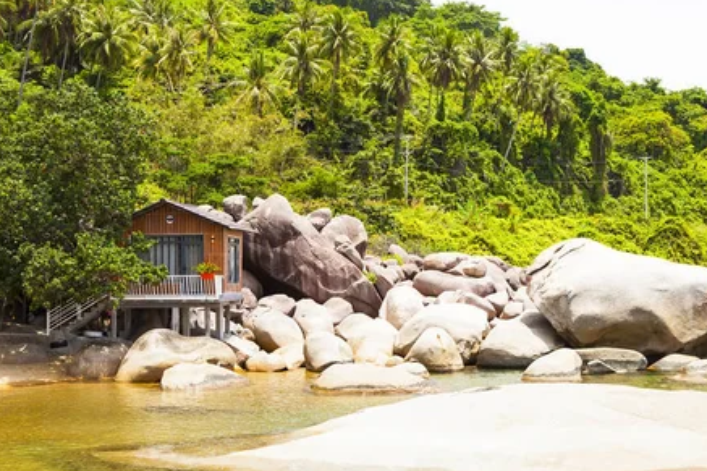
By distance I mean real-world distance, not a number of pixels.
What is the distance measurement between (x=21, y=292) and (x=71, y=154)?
4.81 m

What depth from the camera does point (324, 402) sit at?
77.1 feet

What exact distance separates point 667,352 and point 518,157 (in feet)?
163

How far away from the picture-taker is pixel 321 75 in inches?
2722

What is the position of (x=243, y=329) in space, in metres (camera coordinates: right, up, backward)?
(-4.08, -3.48, -34.88)

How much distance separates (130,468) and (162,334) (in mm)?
13056

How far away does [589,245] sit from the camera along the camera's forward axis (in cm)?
3313

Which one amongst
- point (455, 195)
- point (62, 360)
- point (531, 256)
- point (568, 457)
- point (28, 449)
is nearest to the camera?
point (568, 457)

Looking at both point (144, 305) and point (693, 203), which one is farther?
point (693, 203)

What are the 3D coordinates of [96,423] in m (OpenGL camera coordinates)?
(-5.70, -4.16, -20.70)

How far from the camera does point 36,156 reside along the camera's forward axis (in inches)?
1151

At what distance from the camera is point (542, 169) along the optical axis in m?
79.7

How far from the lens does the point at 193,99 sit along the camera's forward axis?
58.4 meters

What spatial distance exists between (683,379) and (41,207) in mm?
19447

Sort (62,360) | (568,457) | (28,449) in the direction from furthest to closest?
(62,360) > (28,449) > (568,457)

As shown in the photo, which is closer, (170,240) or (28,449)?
(28,449)

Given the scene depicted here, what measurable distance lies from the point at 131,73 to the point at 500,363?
50.8 m

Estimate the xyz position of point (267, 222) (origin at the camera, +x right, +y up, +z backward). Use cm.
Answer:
(-345, 52, -3778)

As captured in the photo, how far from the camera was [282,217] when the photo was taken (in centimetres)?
3784

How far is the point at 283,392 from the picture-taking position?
25.4 metres

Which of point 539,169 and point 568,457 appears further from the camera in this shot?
point 539,169

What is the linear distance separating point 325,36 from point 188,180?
23.1 m

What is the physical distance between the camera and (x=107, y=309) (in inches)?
1272
